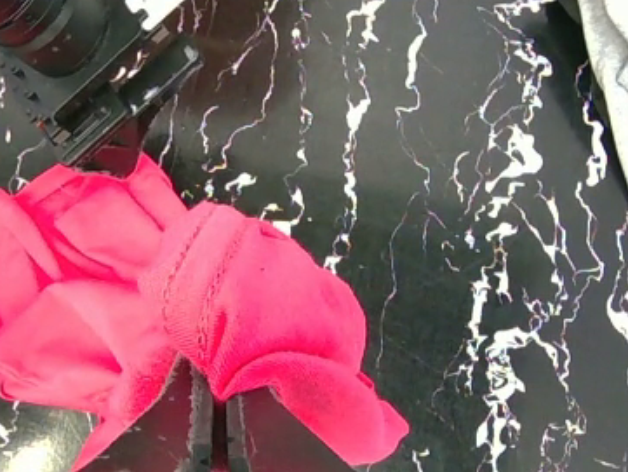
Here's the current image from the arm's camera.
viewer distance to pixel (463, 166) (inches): 20.4
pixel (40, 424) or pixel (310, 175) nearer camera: pixel (40, 424)
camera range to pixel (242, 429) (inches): 3.8
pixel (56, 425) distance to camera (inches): 17.1
